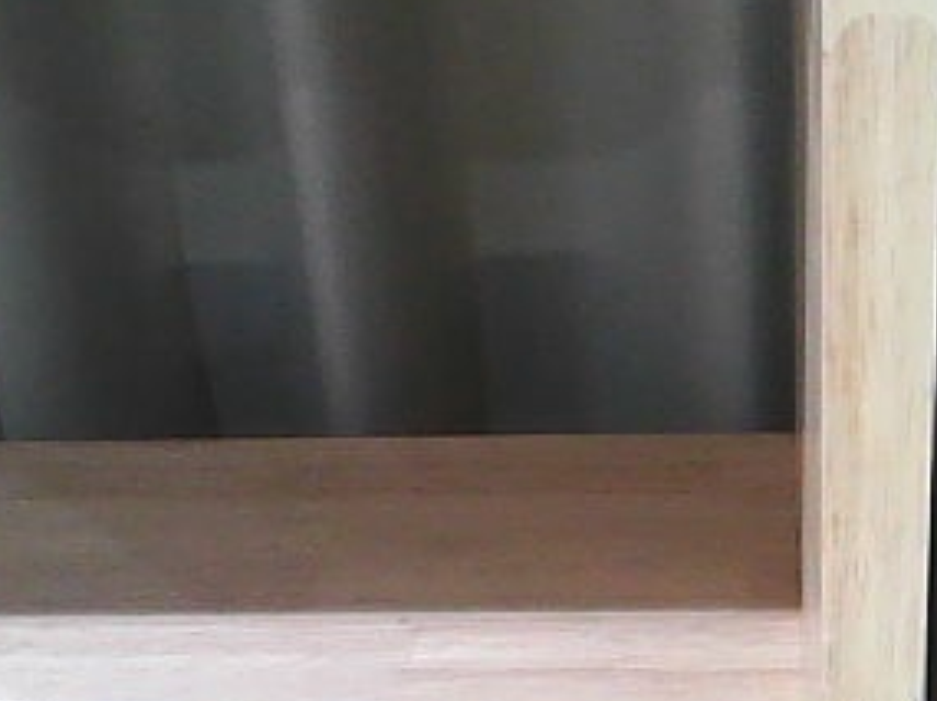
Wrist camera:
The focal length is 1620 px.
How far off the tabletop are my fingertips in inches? 6.4 inches.
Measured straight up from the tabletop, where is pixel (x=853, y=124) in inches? 7.2 inches.
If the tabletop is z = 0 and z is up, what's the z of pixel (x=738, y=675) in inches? 0.0 inches.
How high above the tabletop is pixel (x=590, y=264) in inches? 1.4 inches.
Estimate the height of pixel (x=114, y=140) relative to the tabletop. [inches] 3.5 inches.
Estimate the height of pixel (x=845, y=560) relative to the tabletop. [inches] 4.5 inches.
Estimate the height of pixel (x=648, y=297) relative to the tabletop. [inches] 0.8 inches.
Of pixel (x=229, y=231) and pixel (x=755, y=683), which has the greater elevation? Pixel (x=229, y=231).
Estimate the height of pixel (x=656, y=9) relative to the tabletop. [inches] 5.3 inches.
